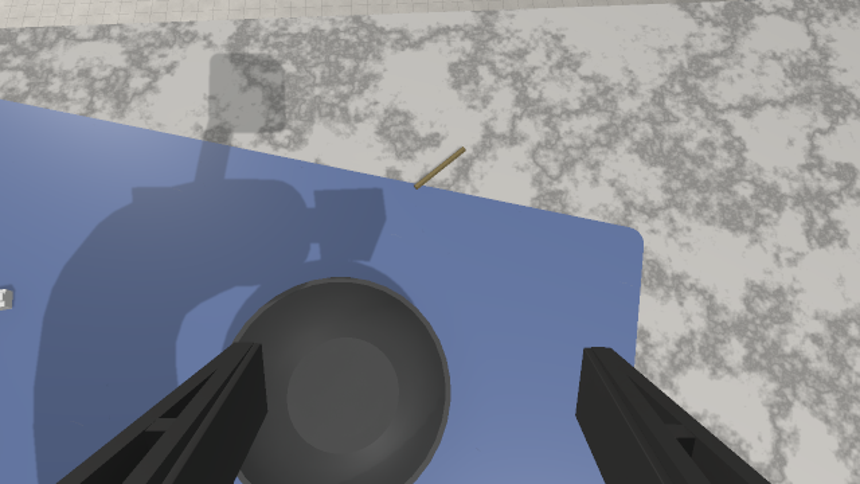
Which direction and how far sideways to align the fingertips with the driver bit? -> Right by 0.4 inches.
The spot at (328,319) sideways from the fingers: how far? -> Left by 2.4 inches.
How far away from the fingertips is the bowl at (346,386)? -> 8.7 inches.
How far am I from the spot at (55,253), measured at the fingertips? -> 13.7 inches.
